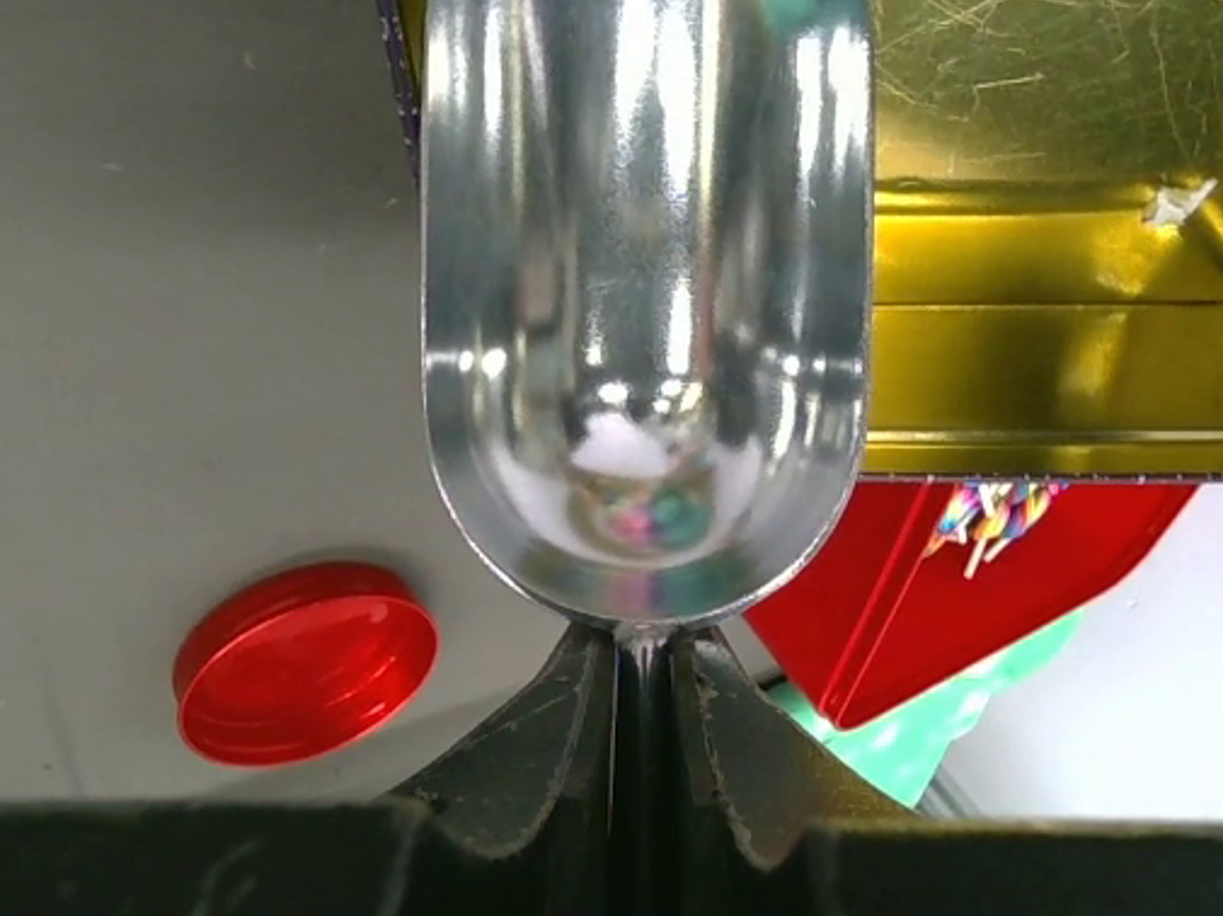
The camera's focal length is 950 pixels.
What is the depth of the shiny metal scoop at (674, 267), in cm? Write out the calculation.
Real span ≈ 4.9 cm
Opposite edges: (425, 267), (868, 267)
Span in pixels = 868 - 425 = 443 px
Distance from the camera = focal length · real span / span in pixels = 950 · 4.9 / 443 = 10.5 cm
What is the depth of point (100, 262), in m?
0.156
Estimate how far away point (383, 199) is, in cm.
17.6
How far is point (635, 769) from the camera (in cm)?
10.3
